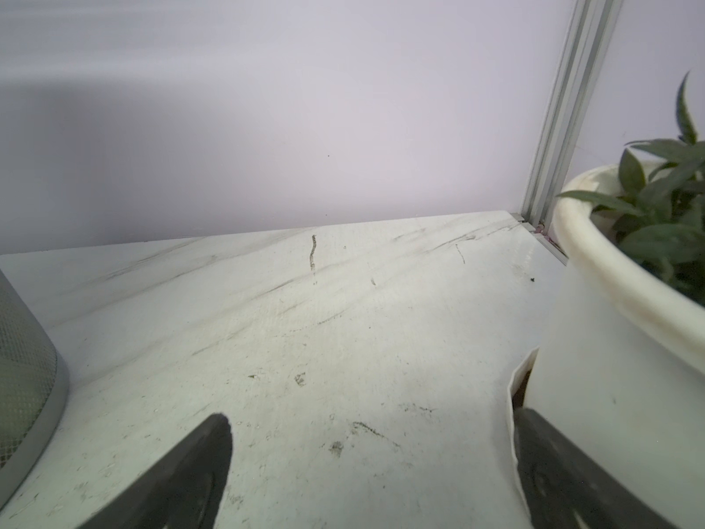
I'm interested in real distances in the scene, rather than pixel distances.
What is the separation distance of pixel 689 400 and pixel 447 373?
0.510ft

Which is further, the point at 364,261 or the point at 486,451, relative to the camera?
the point at 364,261

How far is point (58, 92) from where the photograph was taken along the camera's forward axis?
0.328m

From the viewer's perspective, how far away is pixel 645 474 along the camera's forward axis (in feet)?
0.323

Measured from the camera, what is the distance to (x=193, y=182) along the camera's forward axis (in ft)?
1.272

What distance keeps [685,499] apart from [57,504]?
0.943ft

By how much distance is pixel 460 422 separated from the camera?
0.196 metres

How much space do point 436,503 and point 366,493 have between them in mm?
39

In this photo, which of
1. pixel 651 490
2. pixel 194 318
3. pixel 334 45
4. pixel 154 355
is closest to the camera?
pixel 651 490

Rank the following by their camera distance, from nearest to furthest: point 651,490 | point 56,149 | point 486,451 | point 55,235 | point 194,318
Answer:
point 651,490 → point 486,451 → point 194,318 → point 56,149 → point 55,235

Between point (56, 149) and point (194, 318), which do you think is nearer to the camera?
point (194, 318)

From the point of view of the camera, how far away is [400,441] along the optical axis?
0.622ft

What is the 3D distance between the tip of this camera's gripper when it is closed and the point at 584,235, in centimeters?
9.6

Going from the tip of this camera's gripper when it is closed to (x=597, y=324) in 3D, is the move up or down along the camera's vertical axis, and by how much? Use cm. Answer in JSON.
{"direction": "up", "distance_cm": 2.8}

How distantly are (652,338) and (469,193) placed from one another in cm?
37.5

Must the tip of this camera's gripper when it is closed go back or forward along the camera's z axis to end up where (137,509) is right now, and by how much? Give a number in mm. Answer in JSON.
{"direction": "back", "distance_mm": 31}

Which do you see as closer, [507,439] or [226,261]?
[507,439]

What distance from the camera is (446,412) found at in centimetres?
20.1

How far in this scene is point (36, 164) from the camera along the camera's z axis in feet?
1.192

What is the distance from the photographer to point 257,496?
174 mm

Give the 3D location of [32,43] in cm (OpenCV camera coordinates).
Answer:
(-31.4, -20.4, 30.4)

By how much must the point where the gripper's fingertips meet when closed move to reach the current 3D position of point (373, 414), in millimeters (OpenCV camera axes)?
(11, 47, 109)

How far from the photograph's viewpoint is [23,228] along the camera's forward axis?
1.320 feet

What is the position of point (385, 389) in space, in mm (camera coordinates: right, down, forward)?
(25, 85, 217)

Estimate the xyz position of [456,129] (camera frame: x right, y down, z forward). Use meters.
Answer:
(0.136, -0.165, 0.376)

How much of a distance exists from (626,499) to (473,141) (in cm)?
39.9

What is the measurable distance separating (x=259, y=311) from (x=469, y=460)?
204mm
